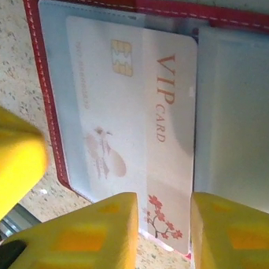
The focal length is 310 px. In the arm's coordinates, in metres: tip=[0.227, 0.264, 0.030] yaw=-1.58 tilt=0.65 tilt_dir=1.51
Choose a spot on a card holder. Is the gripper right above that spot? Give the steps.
Card holder: pixel (52, 51)
Where the gripper would land: (188, 182)
Error right in the picture ≈ -0.066 m
Error up in the picture ≈ 0.034 m
Picture right, in the arm's axes = (cos(yaw), sin(yaw)) = (cos(-1.58), sin(-1.58)) = (-0.009, -1.000)
Picture up, in the arm's axes = (-sin(yaw), cos(yaw)) = (1.000, -0.009)
Move = error right · picture right + error up · picture up = -0.066 · (-0.009, -1.000) + 0.034 · (1.000, -0.009) = (0.035, 0.066) m
Goal = tip + move = (0.227, 0.264) + (0.035, 0.066) = (0.262, 0.330) m
Length of the move = √(0.035² + 0.066²) = 0.075 m
Lined up (within 0.02 m)? 0.075 ≥ 0.02, so no
